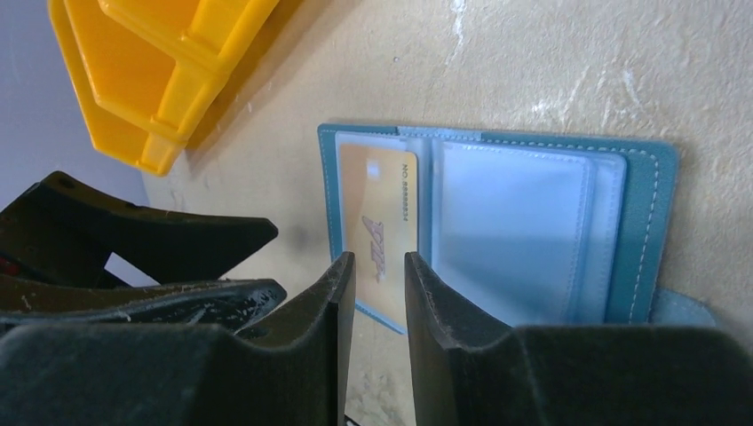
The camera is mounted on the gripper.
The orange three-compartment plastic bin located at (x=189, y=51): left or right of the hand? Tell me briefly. Should be left.
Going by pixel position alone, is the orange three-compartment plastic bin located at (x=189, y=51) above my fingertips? Yep.
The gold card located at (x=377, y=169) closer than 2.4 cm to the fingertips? Nope
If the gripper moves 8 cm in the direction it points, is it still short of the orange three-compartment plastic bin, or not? Yep
